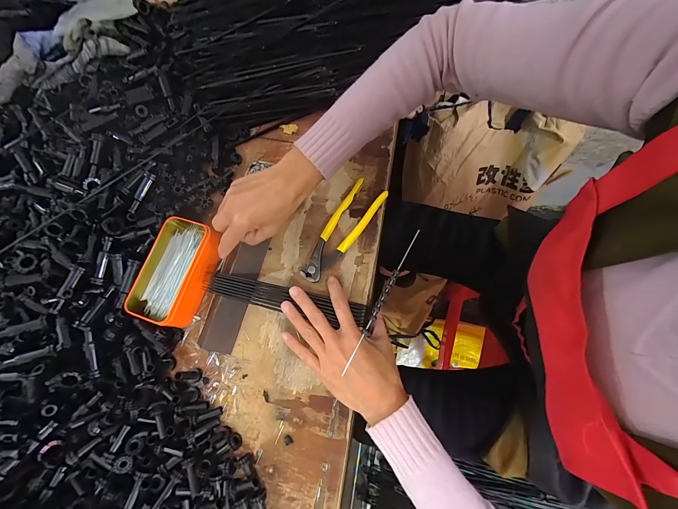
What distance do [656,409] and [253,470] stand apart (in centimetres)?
37.9

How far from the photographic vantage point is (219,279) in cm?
39.8

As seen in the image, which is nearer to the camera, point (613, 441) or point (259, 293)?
point (613, 441)

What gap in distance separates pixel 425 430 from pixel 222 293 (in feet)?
0.964

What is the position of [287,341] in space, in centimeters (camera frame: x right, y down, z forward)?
(-6.4, 10.8, 37.1)

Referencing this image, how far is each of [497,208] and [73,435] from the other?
95.1 cm

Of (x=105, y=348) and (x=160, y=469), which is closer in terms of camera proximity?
(x=160, y=469)

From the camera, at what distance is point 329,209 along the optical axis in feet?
1.460

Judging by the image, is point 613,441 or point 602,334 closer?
point 613,441

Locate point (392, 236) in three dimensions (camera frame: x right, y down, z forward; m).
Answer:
(0.086, -0.029, 0.478)

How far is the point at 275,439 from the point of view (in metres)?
0.359

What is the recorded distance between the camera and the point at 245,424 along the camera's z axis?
1.215 feet

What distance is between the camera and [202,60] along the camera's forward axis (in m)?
0.512

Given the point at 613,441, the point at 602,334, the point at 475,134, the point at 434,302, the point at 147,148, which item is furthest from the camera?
the point at 434,302

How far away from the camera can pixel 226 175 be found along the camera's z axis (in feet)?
1.557

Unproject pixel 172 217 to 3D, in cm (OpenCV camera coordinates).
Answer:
(-23.6, -5.3, 42.0)

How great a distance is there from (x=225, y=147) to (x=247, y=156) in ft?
0.118

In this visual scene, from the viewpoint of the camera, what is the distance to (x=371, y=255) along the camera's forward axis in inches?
16.21

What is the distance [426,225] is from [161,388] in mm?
435

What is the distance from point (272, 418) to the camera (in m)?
0.367

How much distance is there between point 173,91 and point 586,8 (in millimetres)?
547

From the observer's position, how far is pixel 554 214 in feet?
3.614

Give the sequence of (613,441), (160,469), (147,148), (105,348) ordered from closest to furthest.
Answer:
(613,441), (160,469), (105,348), (147,148)
